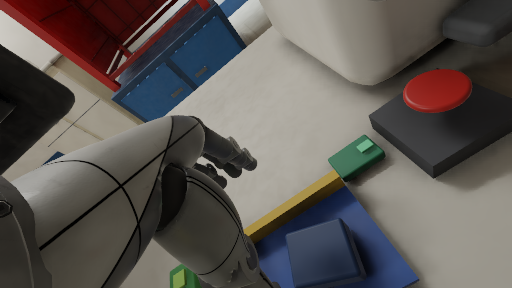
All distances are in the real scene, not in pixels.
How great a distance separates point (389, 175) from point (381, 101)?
0.123m

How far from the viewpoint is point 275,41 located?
630 mm

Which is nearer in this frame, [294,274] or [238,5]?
[294,274]

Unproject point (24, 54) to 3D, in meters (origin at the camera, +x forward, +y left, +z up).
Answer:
(3.259, 3.353, 1.296)

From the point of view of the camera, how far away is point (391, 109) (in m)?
0.290

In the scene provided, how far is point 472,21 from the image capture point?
25.0 centimetres

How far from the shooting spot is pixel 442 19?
0.279m

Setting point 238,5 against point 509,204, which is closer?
point 509,204

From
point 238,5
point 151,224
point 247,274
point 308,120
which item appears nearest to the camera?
point 151,224

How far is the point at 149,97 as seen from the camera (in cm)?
193.9

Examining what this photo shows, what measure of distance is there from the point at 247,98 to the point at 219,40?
149.3 centimetres

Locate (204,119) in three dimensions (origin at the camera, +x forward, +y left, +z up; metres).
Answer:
(0.609, 0.139, 0.066)

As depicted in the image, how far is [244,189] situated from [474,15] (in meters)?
0.374

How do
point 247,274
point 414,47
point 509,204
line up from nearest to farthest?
point 247,274 → point 509,204 → point 414,47

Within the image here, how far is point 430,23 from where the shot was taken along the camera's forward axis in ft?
0.911

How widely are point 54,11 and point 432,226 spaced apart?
104.89 inches

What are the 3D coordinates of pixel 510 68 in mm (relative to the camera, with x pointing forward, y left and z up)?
(268, -303, 90)

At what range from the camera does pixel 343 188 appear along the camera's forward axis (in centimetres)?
28.5

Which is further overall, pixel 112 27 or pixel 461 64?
pixel 112 27

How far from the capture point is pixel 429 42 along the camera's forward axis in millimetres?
298

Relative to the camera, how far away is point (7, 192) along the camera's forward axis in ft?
0.154

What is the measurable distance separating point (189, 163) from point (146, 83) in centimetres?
202.5

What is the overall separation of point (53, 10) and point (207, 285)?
2.609 metres
